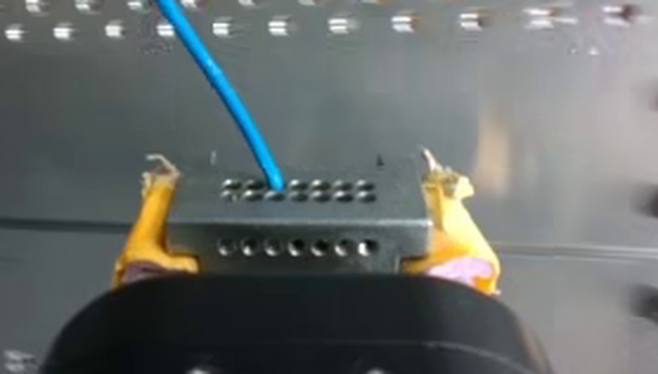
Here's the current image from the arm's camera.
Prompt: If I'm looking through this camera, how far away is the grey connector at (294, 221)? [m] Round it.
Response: 0.11

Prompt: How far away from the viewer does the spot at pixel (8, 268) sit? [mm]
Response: 271

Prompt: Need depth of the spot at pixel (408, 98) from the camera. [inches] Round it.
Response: 9

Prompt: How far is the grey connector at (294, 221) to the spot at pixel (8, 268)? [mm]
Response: 198

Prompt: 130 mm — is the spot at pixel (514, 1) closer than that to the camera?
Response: No

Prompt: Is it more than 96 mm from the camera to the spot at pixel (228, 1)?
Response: Yes

